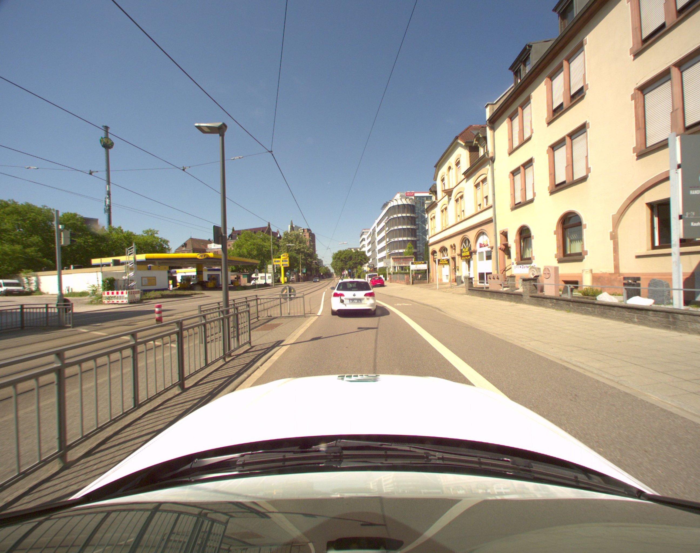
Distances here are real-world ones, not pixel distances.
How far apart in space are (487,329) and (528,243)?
9931 millimetres

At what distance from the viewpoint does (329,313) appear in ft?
35.0

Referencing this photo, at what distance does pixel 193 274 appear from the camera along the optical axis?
211 feet

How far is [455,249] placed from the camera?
24787 millimetres

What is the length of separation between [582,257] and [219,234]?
13719 mm

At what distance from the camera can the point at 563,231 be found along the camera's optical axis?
1288 centimetres

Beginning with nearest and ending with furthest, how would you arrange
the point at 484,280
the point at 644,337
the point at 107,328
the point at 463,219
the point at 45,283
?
the point at 644,337 → the point at 107,328 → the point at 484,280 → the point at 463,219 → the point at 45,283

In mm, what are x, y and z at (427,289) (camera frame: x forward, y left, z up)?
(21601, -6013, -1213)

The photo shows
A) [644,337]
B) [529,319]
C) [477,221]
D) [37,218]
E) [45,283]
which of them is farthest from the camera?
[37,218]

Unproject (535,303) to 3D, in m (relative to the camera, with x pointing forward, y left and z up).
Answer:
(9.74, -6.73, -1.06)

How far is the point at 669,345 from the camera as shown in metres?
4.58

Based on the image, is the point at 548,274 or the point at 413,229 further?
the point at 413,229

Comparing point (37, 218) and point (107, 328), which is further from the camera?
point (37, 218)

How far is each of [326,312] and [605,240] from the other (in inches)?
447

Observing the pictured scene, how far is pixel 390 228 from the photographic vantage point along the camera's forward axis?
232ft

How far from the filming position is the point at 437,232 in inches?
1168

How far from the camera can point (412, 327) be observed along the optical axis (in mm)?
7558

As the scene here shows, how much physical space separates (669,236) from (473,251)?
15.3m

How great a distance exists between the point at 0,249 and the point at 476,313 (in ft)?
221

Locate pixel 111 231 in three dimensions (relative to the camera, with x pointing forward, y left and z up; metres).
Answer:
(67.61, 62.87, 11.00)

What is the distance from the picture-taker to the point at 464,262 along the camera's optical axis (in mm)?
23255

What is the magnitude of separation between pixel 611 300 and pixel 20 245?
83286 mm
